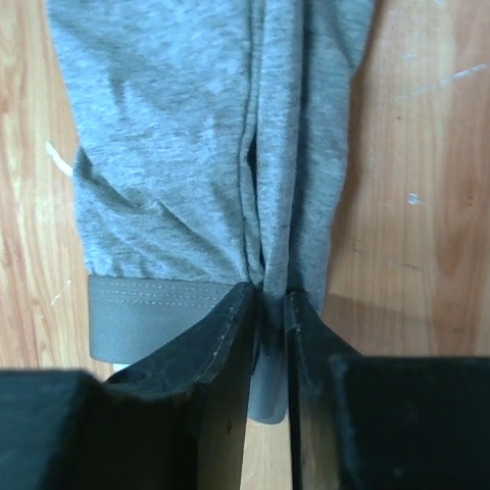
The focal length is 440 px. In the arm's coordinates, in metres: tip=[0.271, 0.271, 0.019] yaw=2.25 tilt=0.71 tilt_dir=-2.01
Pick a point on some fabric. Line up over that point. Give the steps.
Fabric: pixel (208, 82)
Where the gripper would land: (269, 295)
Gap right in the image ≈ -0.012 m
Gap up in the image ≈ 0.068 m
Image right, in the arm's axes = (cos(yaw), sin(yaw)) = (cos(2.25), sin(2.25)) = (-0.628, 0.778)
Image up, in the arm's axes = (-sin(yaw), cos(yaw)) = (-0.778, -0.628)
Move = gap right × image right + gap up × image up = -0.012 × (-0.628, 0.778) + 0.068 × (-0.778, -0.628) = (-0.045, -0.052) m
Target = tip + move = (0.271, 0.271) + (-0.045, -0.052) = (0.226, 0.219) m
Length of the move = √((-0.045)² + (-0.052)²) = 0.069 m
Lined up already (within 0.02 m)? 0.069 ≥ 0.02, so no
